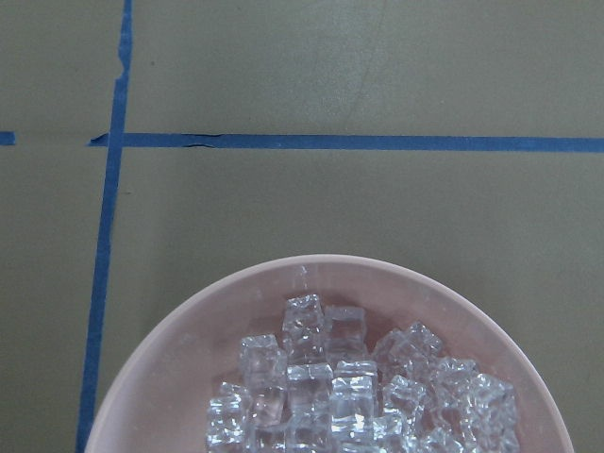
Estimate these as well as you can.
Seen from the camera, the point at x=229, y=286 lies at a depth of 191 mm.
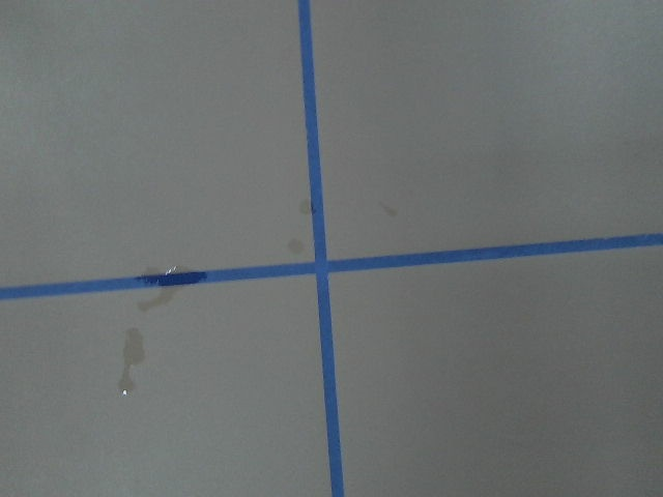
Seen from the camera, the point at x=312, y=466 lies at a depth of 389 mm.
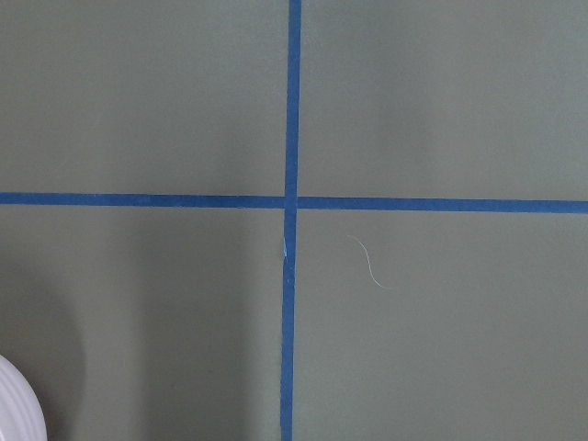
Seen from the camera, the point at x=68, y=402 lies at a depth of 347 mm.
